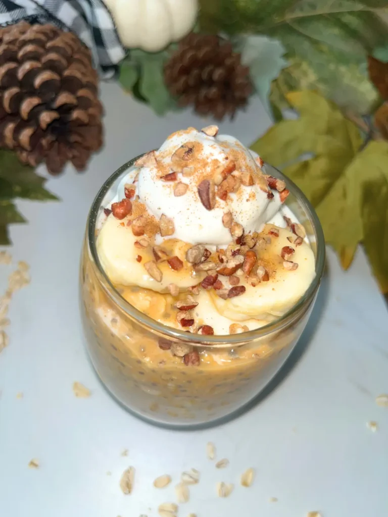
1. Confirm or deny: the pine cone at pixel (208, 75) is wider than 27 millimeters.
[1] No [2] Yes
[2] Yes
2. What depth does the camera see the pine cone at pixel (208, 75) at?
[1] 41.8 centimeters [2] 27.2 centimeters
[1] 41.8 centimeters
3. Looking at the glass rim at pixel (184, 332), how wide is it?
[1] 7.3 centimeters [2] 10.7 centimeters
[1] 7.3 centimeters
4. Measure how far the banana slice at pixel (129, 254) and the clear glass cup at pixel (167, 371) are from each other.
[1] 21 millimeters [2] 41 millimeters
[2] 41 millimeters
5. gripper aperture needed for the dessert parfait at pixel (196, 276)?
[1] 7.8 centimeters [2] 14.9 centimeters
[1] 7.8 centimeters
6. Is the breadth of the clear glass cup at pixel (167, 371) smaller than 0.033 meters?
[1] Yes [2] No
[2] No
